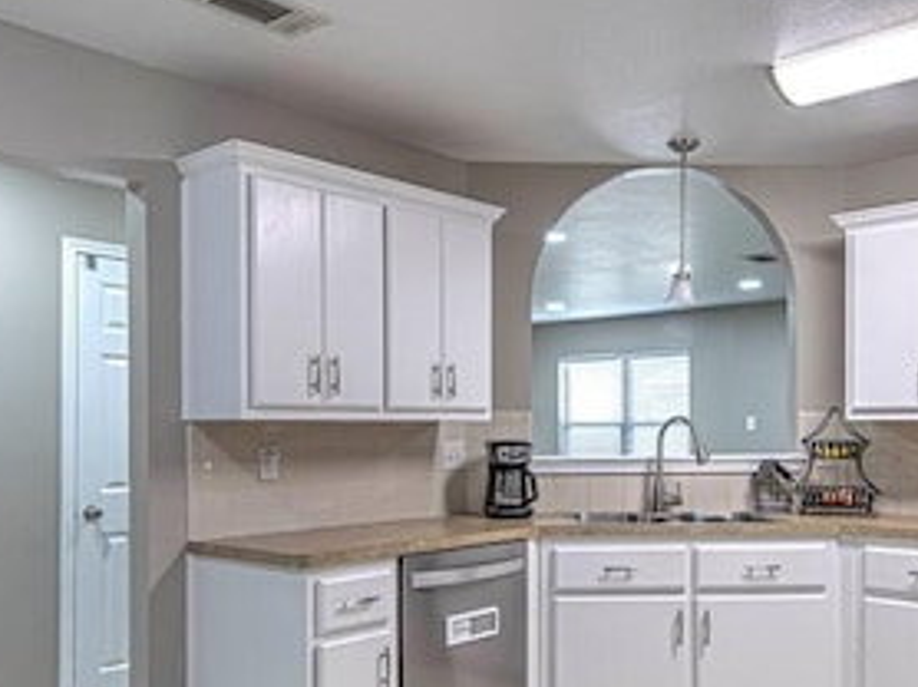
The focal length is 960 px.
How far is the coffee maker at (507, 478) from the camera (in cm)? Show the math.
Opposite edges: (511, 439), (511, 518)
Real size ≈ 32.3 cm
Size in the image = 518 - 439 = 79 px
Distance from the camera = focal length · real size / size in the image = 960 · 32.3 / 79 = 392.5 cm
